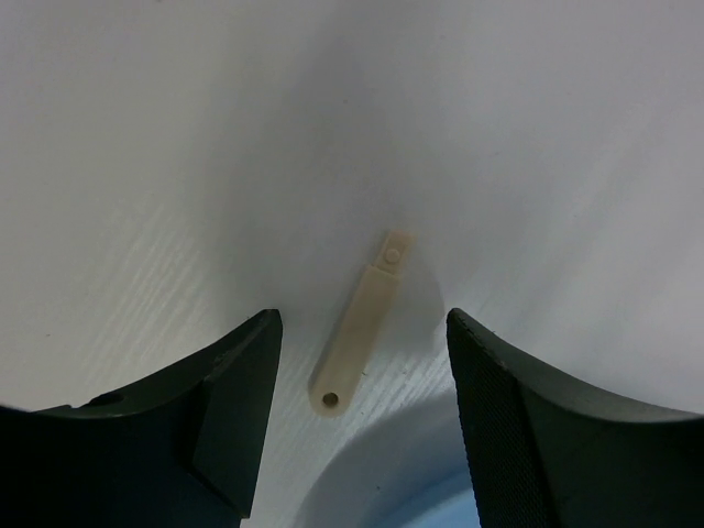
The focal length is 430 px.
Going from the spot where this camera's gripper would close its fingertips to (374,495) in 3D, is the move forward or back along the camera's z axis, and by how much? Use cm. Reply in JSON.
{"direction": "forward", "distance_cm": 1.9}

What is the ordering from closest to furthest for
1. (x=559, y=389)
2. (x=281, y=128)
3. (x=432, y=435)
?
1. (x=559, y=389)
2. (x=281, y=128)
3. (x=432, y=435)

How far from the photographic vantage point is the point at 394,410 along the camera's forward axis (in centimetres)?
16.1

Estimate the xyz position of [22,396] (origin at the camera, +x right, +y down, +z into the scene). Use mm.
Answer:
(-119, 47, 150)

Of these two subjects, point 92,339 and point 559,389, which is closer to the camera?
point 559,389

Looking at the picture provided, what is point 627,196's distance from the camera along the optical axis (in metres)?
0.151

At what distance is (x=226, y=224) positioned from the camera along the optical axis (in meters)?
0.143

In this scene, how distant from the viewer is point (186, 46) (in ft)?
0.431

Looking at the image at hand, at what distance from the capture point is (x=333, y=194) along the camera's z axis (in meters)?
0.144

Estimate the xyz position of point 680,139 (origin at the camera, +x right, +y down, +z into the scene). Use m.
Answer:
(0.113, -0.044, 0.148)

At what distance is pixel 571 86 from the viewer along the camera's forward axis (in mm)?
142

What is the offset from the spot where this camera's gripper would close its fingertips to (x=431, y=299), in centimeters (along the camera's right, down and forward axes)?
(2.6, -0.7, 0.4)

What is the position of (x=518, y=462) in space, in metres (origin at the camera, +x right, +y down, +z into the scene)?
(0.030, 0.036, 0.079)

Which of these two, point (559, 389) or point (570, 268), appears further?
point (570, 268)

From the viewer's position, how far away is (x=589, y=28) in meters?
0.139

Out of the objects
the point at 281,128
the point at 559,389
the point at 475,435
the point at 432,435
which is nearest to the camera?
the point at 559,389

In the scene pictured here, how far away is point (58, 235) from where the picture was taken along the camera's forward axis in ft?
0.460

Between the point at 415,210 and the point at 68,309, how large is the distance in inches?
4.84

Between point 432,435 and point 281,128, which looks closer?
point 281,128

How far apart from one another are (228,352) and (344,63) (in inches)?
3.74

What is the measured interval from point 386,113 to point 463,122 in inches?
1.02

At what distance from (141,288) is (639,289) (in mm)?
179

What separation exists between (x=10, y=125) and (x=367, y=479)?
17.3 cm

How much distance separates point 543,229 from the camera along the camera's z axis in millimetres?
151

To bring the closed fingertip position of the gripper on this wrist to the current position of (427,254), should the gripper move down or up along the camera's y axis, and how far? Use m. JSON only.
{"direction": "up", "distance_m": 0.023}

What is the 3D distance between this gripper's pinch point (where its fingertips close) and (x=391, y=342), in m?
0.016

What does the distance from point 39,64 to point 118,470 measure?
0.132 metres
